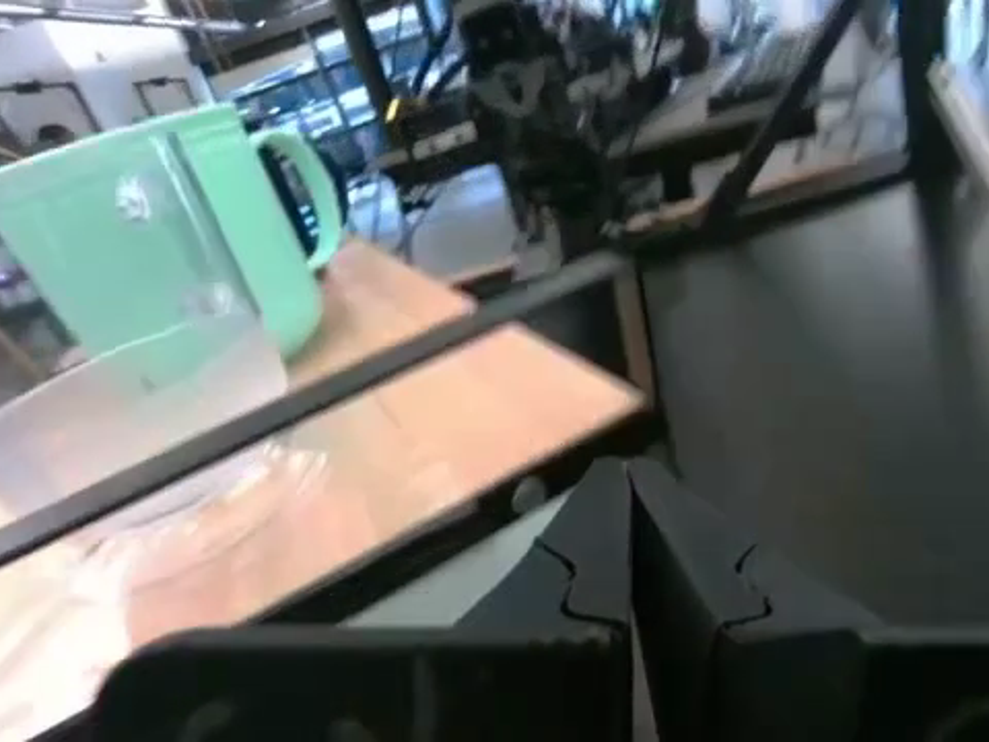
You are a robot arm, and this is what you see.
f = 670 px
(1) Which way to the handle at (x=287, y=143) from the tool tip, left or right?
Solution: Going by the photo, left.
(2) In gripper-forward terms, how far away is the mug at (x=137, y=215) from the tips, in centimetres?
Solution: 7.3 centimetres.
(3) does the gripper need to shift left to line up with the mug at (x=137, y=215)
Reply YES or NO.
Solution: YES
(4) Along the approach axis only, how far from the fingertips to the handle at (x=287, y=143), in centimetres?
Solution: Still 21.2 centimetres.
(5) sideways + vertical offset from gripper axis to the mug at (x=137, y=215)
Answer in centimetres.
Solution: Shift 11.8 centimetres to the left and 3.7 centimetres up.
